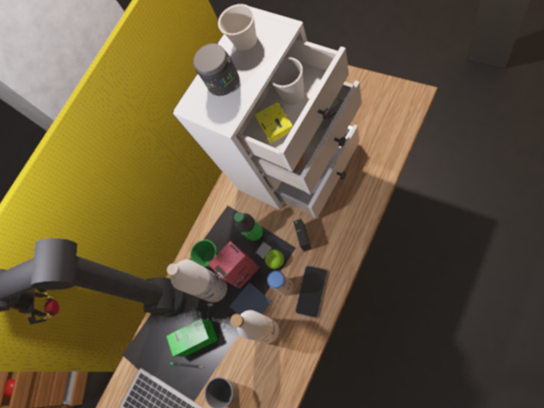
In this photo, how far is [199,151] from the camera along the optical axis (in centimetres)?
200.5

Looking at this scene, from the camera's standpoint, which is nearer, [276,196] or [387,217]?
[276,196]

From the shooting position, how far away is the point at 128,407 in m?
1.40

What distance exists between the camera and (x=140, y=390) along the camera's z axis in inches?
55.32

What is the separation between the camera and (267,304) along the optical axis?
141.3 centimetres

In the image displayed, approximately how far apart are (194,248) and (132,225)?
43.1 cm

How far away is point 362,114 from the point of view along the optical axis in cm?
156.5

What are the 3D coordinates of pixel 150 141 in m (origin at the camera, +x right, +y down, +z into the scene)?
(-0.462, -0.236, 1.690)

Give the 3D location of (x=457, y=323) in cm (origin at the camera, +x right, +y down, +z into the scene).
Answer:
(82.9, 53.3, 198.7)

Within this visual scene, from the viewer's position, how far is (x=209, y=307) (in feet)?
4.75

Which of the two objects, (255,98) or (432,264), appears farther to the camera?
(432,264)

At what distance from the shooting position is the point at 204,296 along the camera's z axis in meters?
1.36

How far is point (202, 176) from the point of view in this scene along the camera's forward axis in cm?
210.5

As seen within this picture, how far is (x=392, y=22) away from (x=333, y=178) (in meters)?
1.63

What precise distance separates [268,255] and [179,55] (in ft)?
2.72

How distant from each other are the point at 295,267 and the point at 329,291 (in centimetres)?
13.3

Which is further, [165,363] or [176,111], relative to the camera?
[165,363]

